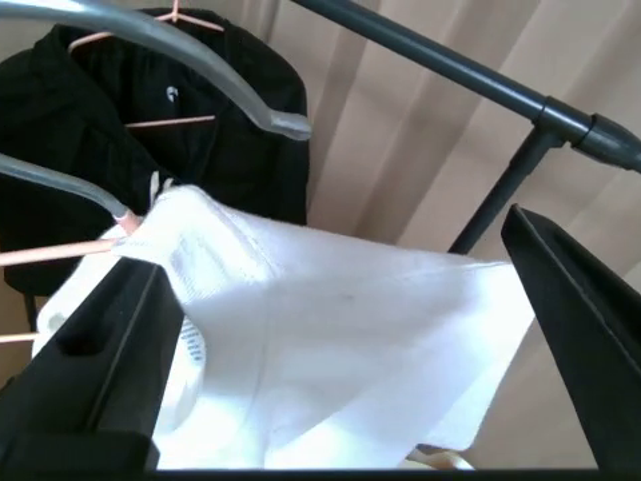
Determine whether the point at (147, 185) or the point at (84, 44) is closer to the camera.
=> point at (84, 44)
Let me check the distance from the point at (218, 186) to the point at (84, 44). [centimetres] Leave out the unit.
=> 23.9
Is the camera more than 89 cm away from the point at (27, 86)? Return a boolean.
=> False
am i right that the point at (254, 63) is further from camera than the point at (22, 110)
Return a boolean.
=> True
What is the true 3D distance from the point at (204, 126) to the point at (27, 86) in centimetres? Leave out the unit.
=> 19.8
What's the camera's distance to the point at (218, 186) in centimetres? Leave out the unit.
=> 63.6
